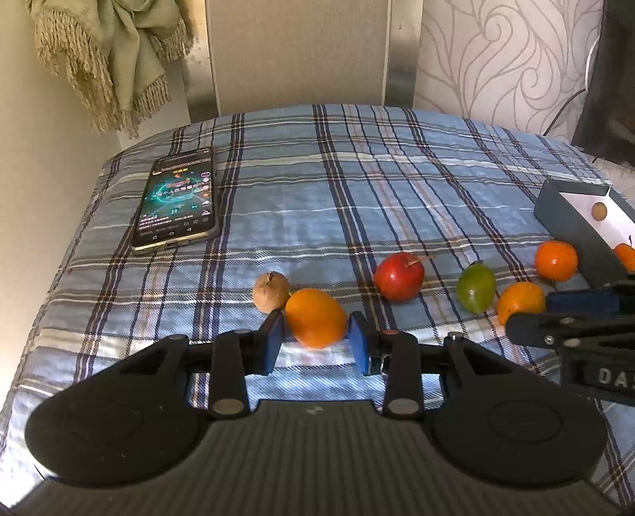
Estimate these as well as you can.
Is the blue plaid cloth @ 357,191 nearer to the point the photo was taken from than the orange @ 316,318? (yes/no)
no
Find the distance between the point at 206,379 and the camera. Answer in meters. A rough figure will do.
0.14 meters
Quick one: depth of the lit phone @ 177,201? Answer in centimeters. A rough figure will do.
25 centimeters
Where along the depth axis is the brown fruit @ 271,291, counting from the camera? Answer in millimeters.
166 millimeters
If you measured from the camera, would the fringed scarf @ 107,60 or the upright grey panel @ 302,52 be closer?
the fringed scarf
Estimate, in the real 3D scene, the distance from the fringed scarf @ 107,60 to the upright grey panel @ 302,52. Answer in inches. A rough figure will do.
12 inches
